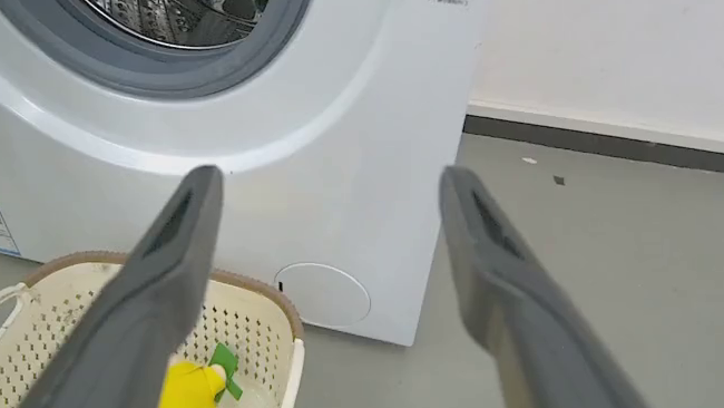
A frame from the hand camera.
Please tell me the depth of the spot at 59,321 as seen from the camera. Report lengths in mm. 593 mm
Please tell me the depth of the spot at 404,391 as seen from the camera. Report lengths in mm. 669 mm
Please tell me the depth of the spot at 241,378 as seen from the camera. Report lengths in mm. 617 mm
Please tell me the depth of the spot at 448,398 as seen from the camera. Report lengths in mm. 667 mm
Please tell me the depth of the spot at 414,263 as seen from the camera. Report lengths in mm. 578 mm
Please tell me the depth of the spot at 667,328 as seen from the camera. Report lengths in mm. 766 mm
